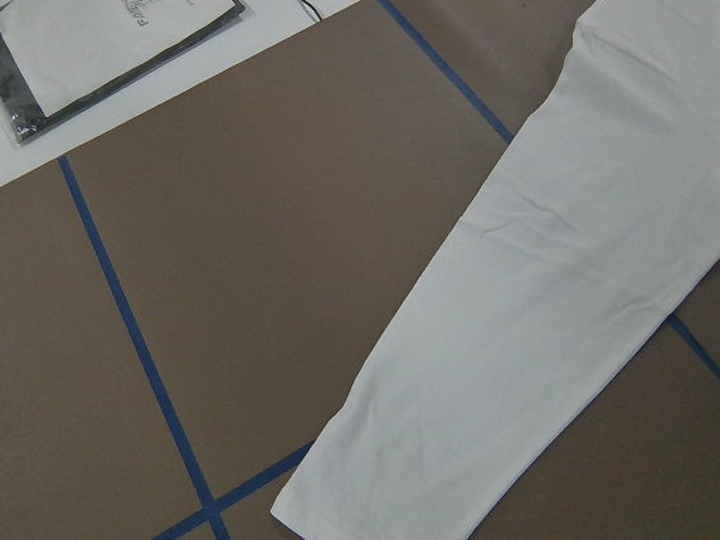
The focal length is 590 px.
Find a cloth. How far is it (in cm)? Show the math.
Position in the image: (594, 225)
Opposite edges: (469, 208), (657, 327)
Apparent size = √((657 - 469)² + (327 - 208)²) = 222 px
Real size ≈ 18.4 cm
Depth = focal length × real size / apparent size = 590 × 18.4 / 222 = 48.9 cm
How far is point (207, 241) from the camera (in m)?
0.57
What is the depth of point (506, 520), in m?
0.44
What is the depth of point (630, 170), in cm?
54.4
